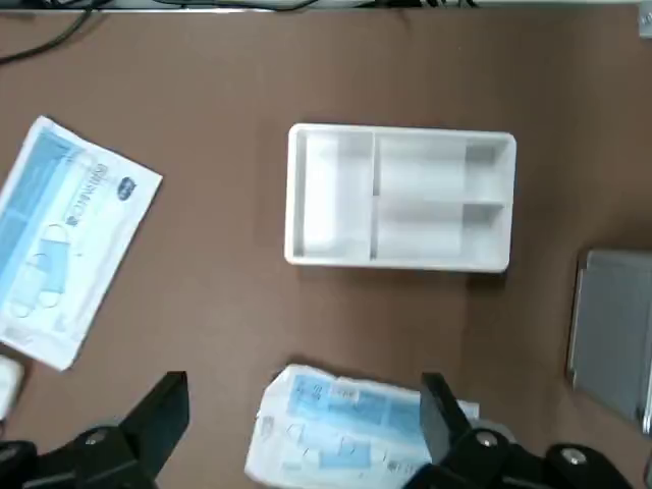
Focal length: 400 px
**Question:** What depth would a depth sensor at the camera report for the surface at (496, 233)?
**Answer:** Approximately 42.5 centimeters

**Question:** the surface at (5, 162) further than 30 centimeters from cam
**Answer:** Yes

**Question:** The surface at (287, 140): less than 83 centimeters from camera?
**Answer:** Yes

